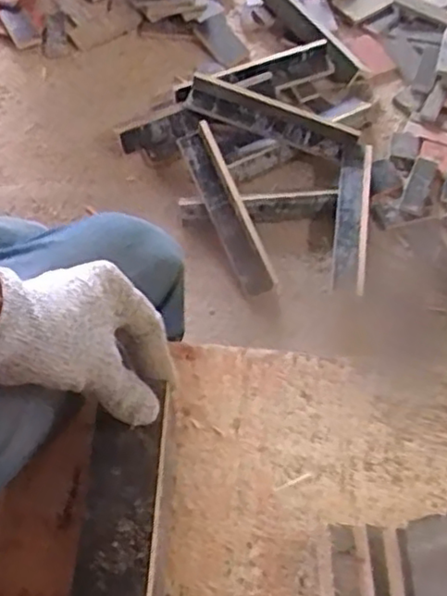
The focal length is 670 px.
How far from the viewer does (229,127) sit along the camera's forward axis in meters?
1.565

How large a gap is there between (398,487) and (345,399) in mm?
78

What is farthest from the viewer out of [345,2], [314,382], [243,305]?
[345,2]

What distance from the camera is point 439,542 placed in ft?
1.261

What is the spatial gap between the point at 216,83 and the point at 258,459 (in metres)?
1.232

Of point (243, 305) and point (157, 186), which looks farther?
point (157, 186)

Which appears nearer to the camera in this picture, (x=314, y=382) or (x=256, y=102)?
(x=314, y=382)

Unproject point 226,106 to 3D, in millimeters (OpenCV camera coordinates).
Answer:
(6, -432, 1569)

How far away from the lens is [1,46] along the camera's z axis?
1806mm

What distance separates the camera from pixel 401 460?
0.494m

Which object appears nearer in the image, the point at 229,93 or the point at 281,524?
the point at 281,524

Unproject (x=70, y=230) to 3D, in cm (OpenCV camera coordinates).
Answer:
(-12.3, -5.3, 54.4)

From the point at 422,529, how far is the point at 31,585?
261 mm

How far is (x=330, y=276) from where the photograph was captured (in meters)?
1.388

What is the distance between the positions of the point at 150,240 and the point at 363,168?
0.994 meters

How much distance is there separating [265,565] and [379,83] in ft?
4.823

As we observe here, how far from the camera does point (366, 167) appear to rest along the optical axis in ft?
4.888

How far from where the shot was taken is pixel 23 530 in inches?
18.20

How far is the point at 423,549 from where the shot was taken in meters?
0.389

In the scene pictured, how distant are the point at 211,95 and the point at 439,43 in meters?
0.609

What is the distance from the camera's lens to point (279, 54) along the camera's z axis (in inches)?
66.41

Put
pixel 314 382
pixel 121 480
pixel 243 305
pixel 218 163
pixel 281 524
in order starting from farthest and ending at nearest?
pixel 218 163 → pixel 243 305 → pixel 314 382 → pixel 281 524 → pixel 121 480

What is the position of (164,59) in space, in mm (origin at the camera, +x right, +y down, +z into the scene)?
(-152, -604, 1765)
